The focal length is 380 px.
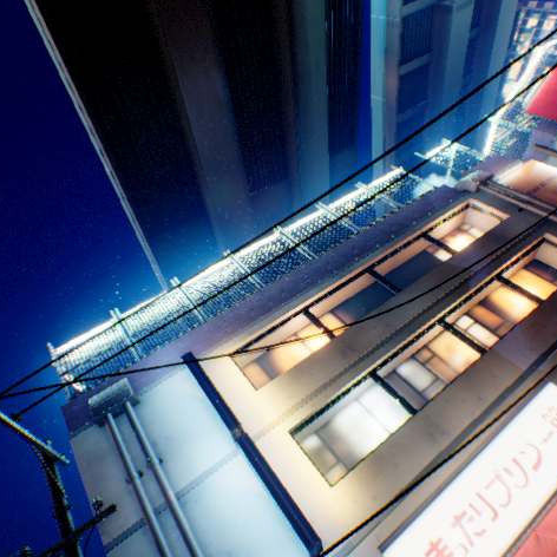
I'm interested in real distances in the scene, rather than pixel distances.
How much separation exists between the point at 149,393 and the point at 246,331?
316 cm

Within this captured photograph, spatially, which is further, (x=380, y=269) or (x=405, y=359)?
(x=380, y=269)

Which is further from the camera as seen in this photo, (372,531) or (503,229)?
(503,229)

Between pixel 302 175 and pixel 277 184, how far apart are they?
1.95 m

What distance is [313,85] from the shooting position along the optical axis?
23.2 m

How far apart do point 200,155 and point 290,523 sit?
748 inches

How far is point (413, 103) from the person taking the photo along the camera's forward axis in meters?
30.1

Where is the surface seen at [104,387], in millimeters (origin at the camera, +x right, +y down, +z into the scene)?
(-4812, 3045, 10545)

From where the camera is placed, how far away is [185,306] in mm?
12582

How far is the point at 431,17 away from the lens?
2633cm

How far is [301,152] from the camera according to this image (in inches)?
1002

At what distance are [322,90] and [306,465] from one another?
2224 centimetres

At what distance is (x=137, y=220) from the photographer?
22870mm

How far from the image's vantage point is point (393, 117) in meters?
29.5

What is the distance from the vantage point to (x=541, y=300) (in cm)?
1112

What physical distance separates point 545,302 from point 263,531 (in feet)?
32.4

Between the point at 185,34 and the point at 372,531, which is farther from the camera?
the point at 185,34

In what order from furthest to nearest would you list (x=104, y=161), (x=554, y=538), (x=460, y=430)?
(x=104, y=161) > (x=460, y=430) > (x=554, y=538)

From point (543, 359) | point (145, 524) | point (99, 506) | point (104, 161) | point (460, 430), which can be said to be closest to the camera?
point (99, 506)

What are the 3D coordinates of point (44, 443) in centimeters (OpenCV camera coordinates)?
(-394, 279, 641)

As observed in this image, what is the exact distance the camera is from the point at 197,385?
10026 millimetres

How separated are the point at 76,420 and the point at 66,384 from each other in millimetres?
5103

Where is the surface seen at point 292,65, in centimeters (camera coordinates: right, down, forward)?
(80, -1196, 2173)
